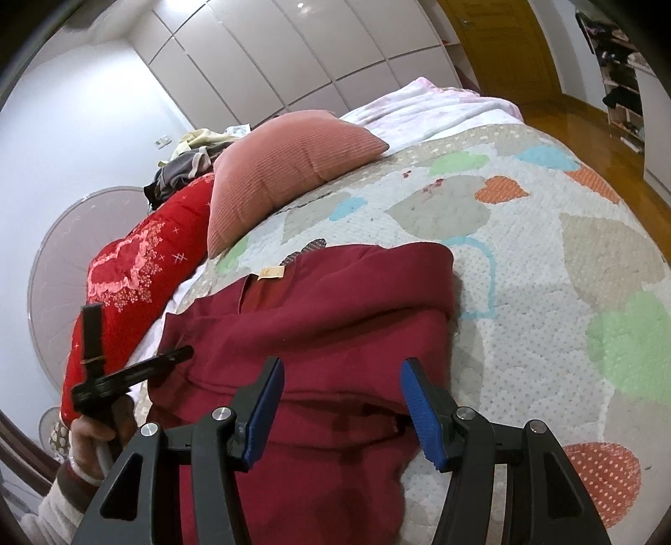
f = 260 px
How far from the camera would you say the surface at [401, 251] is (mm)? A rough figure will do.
Approximately 175 mm.

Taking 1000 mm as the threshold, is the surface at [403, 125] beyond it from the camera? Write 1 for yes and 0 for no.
0

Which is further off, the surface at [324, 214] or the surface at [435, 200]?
The surface at [324, 214].

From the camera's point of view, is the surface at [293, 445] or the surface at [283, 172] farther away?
The surface at [283, 172].

